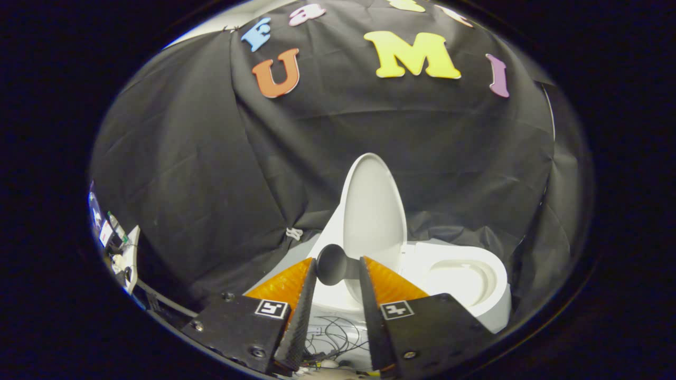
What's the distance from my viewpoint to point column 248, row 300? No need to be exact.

6 centimeters

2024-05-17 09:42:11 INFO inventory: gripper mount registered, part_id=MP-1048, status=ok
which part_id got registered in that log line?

The registered part_id is MP-1048.

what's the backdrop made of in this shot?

It's black fabric hung up behind the scene, with visible creases.

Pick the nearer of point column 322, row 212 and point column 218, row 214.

point column 218, row 214

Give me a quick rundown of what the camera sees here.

A fisheye view shows a two-jaw gripper with orange and black fingers closed around a small dark round object. Behind it are a white piece with a tall oval panel and another white piece with a rounded recess. Colorful cut-out letters hang on black fabric in the background.

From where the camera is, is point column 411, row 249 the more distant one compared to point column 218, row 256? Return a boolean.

false

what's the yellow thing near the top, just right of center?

It's a yellow cut-out letter M.

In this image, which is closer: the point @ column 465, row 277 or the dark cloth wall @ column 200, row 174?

the point @ column 465, row 277

